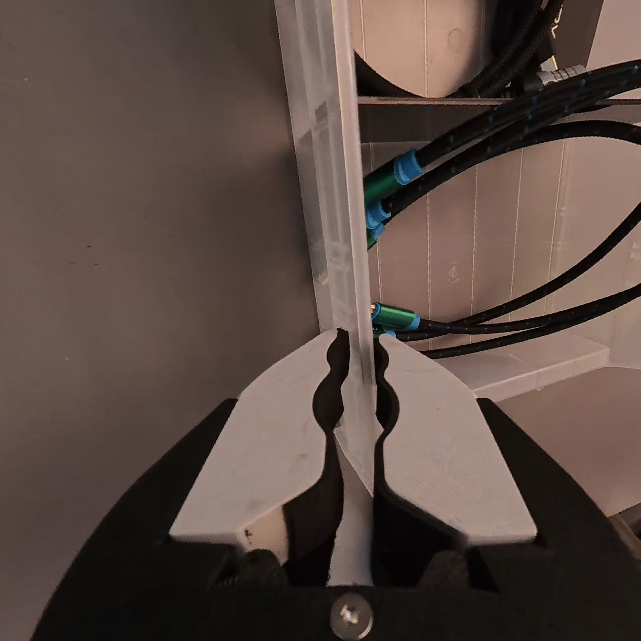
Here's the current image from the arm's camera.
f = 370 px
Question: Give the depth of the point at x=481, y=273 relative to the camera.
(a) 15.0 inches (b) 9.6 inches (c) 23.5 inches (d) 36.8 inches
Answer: (b) 9.6 inches

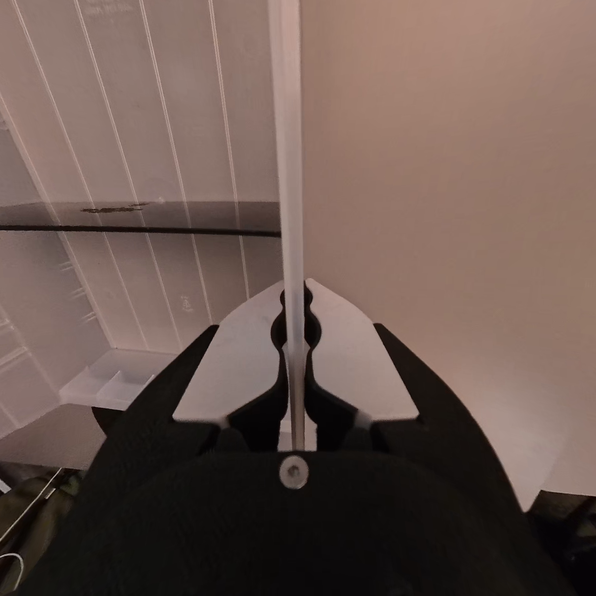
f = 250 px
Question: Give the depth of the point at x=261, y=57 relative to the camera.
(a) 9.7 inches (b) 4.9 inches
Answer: (b) 4.9 inches

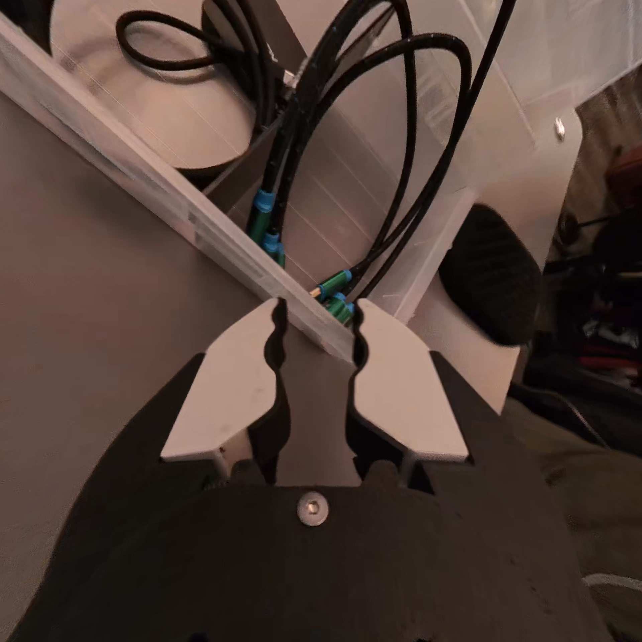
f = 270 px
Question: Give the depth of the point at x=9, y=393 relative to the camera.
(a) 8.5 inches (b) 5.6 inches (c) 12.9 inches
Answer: (b) 5.6 inches

